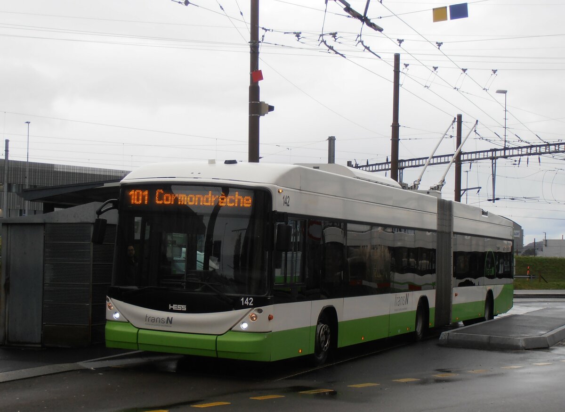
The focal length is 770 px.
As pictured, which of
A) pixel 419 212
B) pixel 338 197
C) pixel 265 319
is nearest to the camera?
pixel 265 319

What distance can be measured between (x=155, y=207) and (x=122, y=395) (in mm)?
2715

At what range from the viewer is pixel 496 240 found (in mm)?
21359

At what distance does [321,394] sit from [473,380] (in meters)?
2.49

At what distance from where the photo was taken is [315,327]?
11156mm

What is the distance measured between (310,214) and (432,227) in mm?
6317

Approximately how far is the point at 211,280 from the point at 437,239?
845cm

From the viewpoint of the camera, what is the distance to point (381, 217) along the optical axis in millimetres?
13758

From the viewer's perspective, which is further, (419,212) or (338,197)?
(419,212)

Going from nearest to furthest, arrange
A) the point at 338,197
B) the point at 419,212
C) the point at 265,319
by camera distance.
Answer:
the point at 265,319 < the point at 338,197 < the point at 419,212

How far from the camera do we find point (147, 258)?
1027cm

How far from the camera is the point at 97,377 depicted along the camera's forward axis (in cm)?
1002

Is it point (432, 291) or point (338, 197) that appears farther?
point (432, 291)

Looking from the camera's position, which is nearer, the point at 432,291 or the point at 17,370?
the point at 17,370

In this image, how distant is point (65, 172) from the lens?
224 ft

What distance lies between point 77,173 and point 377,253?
59025 mm

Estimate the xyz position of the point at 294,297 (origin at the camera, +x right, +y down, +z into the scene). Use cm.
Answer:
(16, 125, 1048)

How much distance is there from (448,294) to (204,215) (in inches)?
356

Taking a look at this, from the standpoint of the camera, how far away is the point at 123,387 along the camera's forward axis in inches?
364

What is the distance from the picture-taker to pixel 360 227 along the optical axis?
504 inches

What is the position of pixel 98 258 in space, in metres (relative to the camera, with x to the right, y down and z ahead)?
(-3.04, 0.87, 12.66)

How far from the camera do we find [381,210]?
13.8m

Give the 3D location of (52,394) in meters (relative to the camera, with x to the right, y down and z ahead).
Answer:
(-2.63, 2.16, 8.77)
